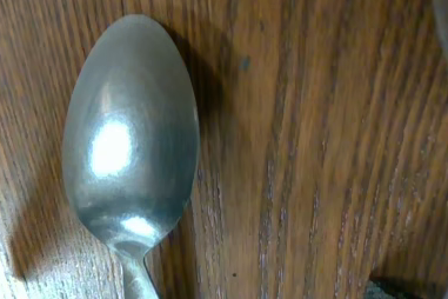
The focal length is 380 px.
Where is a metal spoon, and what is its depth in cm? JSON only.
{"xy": [131, 127], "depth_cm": 6.6}
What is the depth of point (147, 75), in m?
0.067
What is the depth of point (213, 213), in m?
0.090
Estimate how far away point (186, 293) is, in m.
0.100
